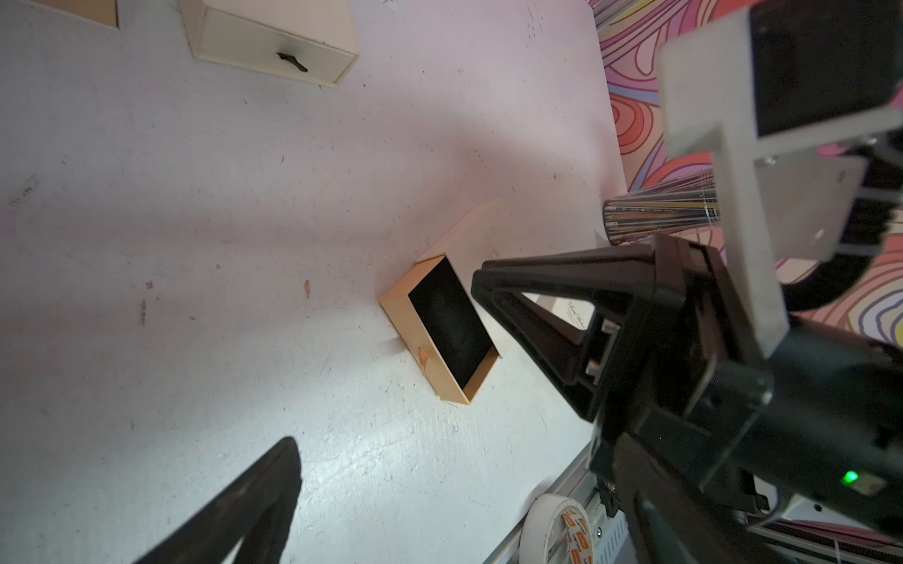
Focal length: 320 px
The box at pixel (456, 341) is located 133 mm from the end effector's fingertips.
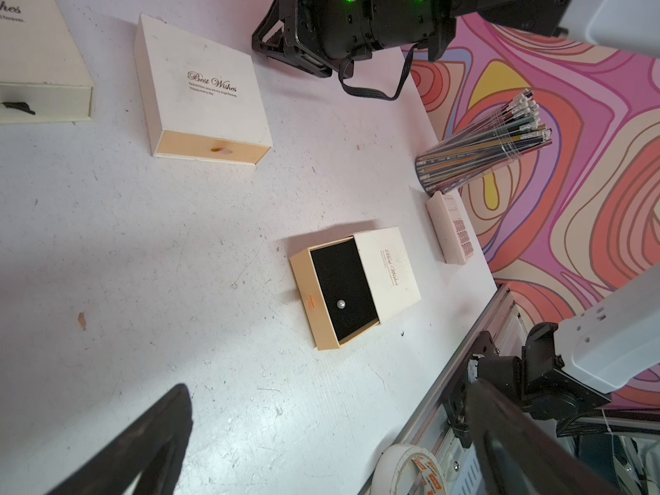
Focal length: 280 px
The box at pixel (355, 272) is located 190 mm from the end effector's fingertips.
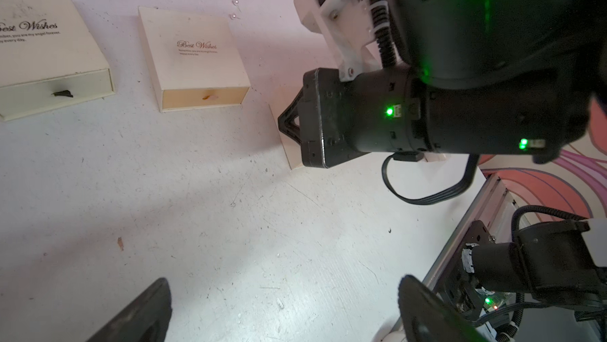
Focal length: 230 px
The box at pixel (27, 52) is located 232 mm from the end effector's fingertips.
